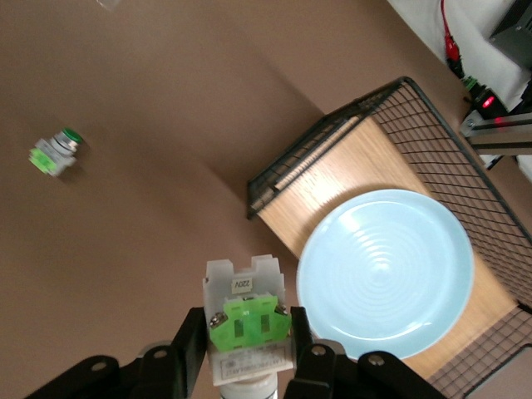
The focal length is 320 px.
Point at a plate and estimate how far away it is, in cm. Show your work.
Pixel: (385, 270)
Opposite edges: (296, 275), (473, 272)
Size in pixels = √((473 − 296)² + (275 − 272)²) = 177 px
Physical size ≈ 18.2 cm
Distance from the camera = focal length × physical size ÷ size in pixels = 320 × 18.2 ÷ 177 = 32.9 cm
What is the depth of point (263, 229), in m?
0.494
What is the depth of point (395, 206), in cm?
32.1
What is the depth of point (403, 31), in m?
0.459
